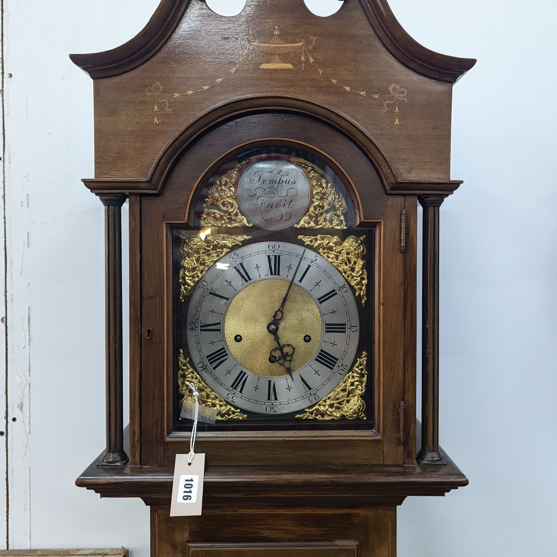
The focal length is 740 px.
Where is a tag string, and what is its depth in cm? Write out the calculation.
Location: (194, 423)
Edges: (190, 466), (194, 385)
Size in the image = √((194 - 190)² + (466 - 385)²) = 81 px
Actual size ≈ 10.4 cm
Depth = focal length × actual size / size in the image = 740 × 10.4 / 81 = 95.0 cm
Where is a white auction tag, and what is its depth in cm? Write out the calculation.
Location: (187, 485)
Edges: (184, 516), (196, 453)
Size in the image = √((196 - 184)² + (516 - 453)²) = 64 px
Actual size ≈ 8.1 cm
Depth = focal length × actual size / size in the image = 740 × 8.1 / 64 = 93.7 cm
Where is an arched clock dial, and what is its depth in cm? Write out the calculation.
Location: (272, 327)
Edges: (189, 317), (357, 337)
Size in the image = √((357 - 189)² + (337 - 317)²) = 169 px
Actual size ≈ 22.4 cm
Depth = focal length × actual size / size in the image = 740 × 22.4 / 169 = 98.1 cm
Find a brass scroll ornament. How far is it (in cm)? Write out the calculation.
Location: (343, 397)
Edges: (317, 419), (367, 373)
Size in the image = √((367 - 317)² + (419 - 373)²) = 68 px
Actual size ≈ 9.0 cm
Depth = focal length × actual size / size in the image = 740 × 9.0 / 68 = 97.9 cm
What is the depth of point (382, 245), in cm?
96.3
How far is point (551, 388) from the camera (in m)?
1.244
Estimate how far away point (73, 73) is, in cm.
121.2
